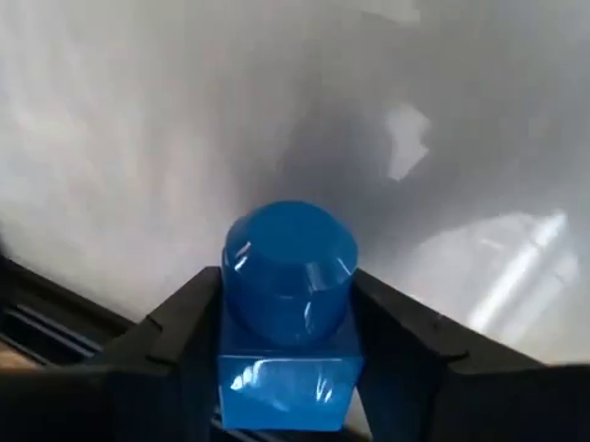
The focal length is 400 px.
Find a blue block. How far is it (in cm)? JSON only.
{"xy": [285, 386], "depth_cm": 8.3}
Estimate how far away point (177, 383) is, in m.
0.06
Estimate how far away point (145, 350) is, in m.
0.06
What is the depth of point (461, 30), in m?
0.07
